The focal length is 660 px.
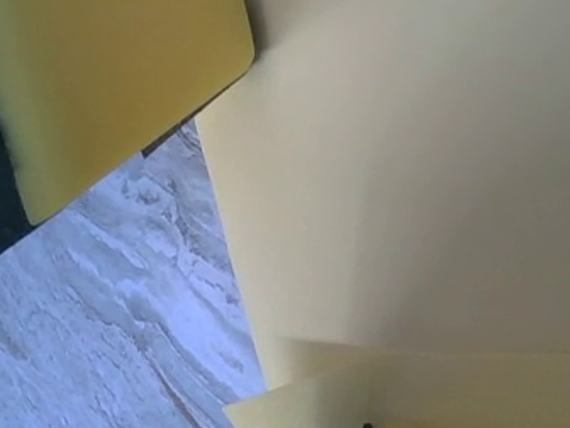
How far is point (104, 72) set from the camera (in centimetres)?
7.2

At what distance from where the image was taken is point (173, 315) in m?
0.13

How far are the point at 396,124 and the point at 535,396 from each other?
0.04 metres

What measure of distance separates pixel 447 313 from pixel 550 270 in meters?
0.01

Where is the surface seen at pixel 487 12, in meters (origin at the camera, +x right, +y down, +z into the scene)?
(0.021, -0.021, 0.068)

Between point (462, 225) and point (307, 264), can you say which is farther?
point (307, 264)

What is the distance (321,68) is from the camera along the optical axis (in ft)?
0.28

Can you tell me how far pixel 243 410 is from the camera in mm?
119

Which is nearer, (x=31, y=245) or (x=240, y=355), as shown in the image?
(x=240, y=355)

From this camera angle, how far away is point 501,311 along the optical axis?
0.242ft

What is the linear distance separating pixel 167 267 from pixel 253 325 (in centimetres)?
2.5

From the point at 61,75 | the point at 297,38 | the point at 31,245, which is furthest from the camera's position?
the point at 31,245

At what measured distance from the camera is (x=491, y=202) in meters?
0.07

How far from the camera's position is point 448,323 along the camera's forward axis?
3.14 inches

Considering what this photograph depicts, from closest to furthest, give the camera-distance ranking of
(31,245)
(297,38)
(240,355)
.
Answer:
(297,38) < (240,355) < (31,245)

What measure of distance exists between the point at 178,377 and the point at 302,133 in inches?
2.58

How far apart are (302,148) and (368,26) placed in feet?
0.07

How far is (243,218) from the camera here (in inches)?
4.20

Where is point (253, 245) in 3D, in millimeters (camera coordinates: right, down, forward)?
(-5, 5, 106)

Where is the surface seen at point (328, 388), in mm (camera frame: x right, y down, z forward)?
(7, 26, 100)

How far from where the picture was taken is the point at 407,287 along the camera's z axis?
8.3 cm

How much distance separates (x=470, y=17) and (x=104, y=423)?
138 millimetres

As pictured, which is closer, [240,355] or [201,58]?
[201,58]
